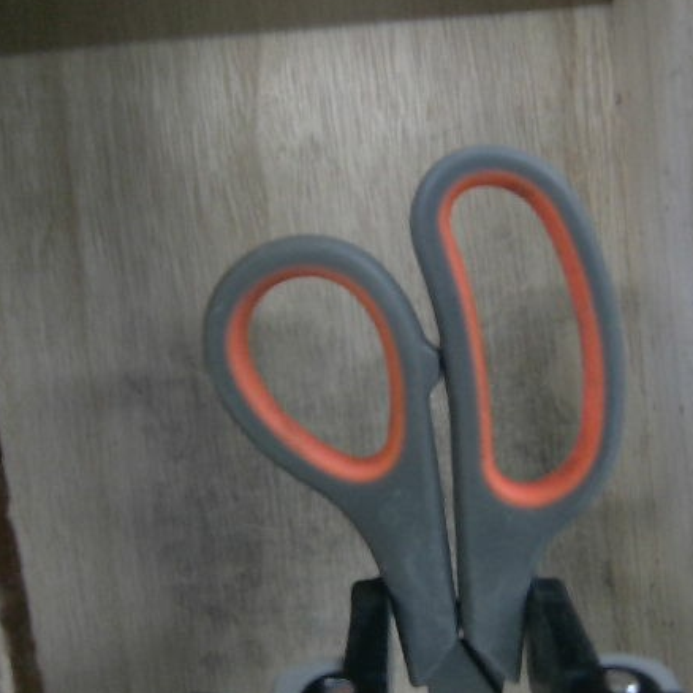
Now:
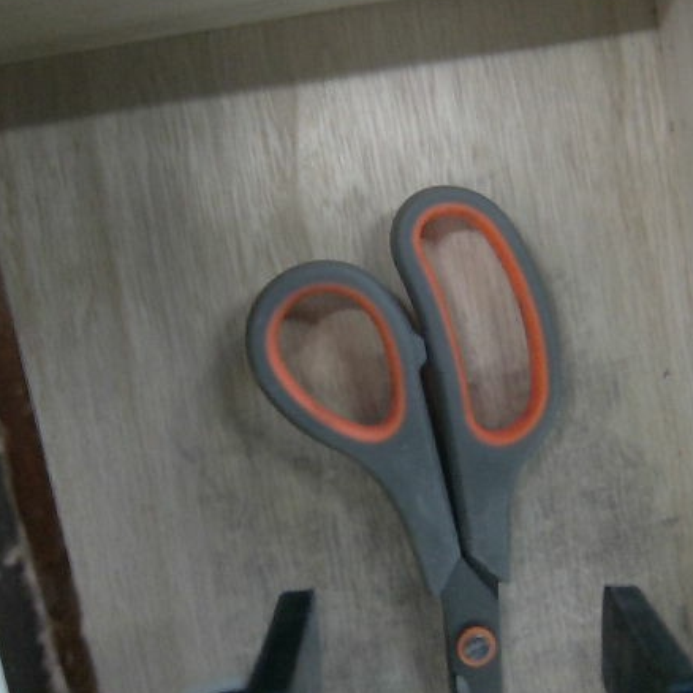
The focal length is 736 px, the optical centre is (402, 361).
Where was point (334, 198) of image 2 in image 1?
[291, 145]
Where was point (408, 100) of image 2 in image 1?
[368, 55]
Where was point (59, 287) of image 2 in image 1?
[18, 213]
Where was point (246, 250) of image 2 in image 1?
[203, 189]
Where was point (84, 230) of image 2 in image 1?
[46, 159]
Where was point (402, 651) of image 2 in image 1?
[334, 589]
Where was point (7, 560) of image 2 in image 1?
out of view
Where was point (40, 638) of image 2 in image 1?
out of view
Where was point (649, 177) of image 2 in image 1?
[595, 146]
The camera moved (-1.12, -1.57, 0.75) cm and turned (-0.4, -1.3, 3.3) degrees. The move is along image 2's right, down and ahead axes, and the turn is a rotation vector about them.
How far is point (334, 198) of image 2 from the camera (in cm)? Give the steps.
Same point in image 1: (291, 145)
Lens distortion: small
Corrected for the turn = (291, 145) rotated by (0.4, 1.3, -3.3) degrees = (295, 146)
Parallax in y = 146 − 198 = -52 px
Pixels from centre = 146 − 361 = -215 px
Depth = (focal length × move down − pixels from centre × move ahead) / parallax = (736 × (-1.57) − (-215) × 0.75) / (-52) = (-1155.52 − (-161.25)) / (-52) = -994.27 / (-52) = 19.1 cm
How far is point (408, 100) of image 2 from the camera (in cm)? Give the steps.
Same point in image 1: (368, 55)
Lens distortion: small
Corrected for the turn = (368, 55) rotated by (0.4, 1.3, -3.3) degrees = (367, 51)
Parallax in y = 51 − 100 = -49 px
Pixels from centre = 51 − 361 = -310 px
Depth = (focal length × move down − pixels from centre × move ahead) / parallax = (736 × (-1.57) − (-310) × 0.75) / (-49) = (-1155.52 − (-232.5)) / (-49) = -923.02 / (-49) = 18.8 cm
